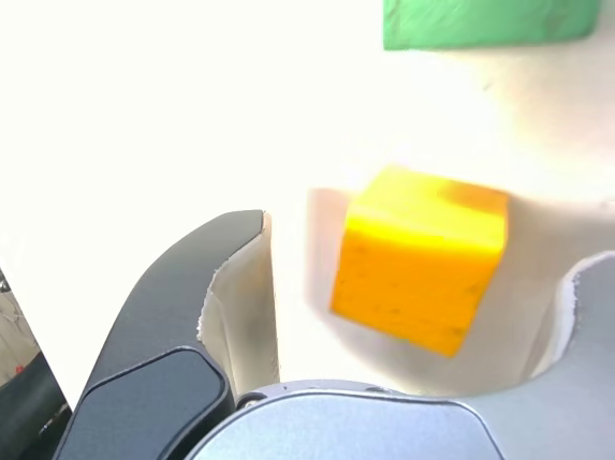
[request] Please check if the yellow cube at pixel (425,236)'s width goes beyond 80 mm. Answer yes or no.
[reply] no
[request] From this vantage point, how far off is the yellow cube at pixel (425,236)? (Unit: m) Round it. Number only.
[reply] 0.10
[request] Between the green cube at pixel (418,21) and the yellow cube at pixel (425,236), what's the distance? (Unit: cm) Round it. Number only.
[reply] 5
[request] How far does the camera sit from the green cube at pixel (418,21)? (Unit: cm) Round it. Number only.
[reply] 9
